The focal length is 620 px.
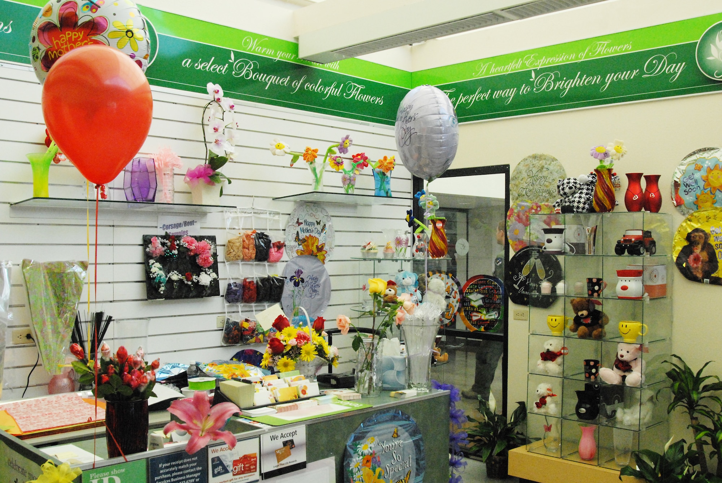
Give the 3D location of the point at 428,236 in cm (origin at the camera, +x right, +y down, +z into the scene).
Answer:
(47, -3, 433)

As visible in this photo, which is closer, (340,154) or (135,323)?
(135,323)

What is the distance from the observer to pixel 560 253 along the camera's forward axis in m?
4.34

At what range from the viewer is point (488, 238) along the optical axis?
17.6ft

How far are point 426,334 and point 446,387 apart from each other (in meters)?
0.41

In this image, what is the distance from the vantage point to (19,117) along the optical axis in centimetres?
358

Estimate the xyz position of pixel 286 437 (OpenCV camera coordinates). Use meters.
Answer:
(-0.28, 0.73, 2.30)

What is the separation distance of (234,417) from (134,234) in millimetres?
1966

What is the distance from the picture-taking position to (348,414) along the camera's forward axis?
8.42 feet

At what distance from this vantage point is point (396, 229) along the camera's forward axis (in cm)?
543

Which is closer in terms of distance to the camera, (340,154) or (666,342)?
(666,342)

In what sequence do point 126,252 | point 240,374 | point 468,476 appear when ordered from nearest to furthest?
point 240,374, point 126,252, point 468,476

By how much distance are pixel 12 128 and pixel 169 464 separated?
2487 mm

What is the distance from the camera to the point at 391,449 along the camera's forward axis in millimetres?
2723

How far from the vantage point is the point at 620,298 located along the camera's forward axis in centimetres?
405

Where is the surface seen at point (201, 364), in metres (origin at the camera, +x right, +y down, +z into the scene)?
(-0.92, 0.71, 3.56)

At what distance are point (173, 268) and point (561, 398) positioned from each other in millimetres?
2798

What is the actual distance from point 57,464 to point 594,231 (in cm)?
360

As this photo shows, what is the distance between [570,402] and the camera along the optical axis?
4289 mm

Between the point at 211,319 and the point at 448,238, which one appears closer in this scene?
the point at 211,319

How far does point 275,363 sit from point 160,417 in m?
0.60

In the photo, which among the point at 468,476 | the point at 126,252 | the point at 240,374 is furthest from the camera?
the point at 468,476

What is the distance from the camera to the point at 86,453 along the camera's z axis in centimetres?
207
